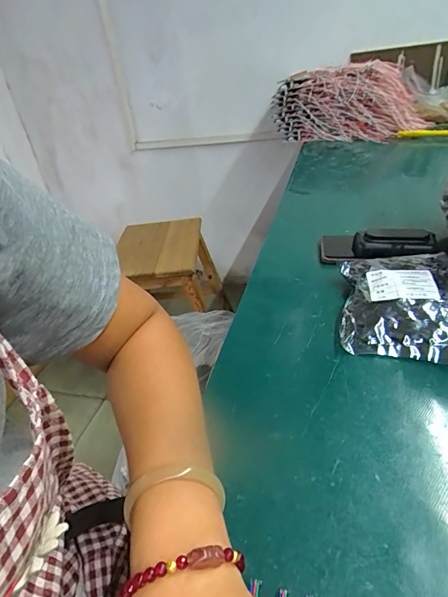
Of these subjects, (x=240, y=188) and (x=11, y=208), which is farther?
(x=240, y=188)

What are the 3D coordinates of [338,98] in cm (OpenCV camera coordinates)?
(31.3, -54.9, 102.5)

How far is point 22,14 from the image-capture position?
1.308 meters

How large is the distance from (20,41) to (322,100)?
3.726 ft

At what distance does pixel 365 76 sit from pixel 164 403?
106.6cm

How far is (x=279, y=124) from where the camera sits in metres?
1.148

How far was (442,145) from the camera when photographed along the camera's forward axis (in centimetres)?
95.8

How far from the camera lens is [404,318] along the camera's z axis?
1.292 feet

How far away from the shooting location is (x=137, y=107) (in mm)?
1459

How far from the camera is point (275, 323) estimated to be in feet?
1.448

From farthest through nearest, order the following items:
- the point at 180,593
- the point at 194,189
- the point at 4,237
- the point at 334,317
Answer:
the point at 194,189 → the point at 334,317 → the point at 4,237 → the point at 180,593

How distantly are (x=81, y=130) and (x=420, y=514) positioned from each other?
1.705 metres

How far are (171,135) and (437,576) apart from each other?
1549mm

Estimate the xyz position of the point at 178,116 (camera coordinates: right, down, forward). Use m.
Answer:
(-0.176, -0.699, 1.440)

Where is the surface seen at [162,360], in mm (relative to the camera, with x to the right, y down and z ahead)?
(-51, 51, 307)

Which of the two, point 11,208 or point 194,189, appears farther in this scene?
point 194,189

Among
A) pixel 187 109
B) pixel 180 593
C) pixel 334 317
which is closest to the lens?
pixel 180 593

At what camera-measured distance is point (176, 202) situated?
5.508 ft

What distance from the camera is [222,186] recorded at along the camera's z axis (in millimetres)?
1545

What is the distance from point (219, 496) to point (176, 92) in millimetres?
1471

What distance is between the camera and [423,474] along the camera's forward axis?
28.0 cm

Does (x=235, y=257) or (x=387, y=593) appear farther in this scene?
(x=235, y=257)

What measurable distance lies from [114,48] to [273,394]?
58.48 inches
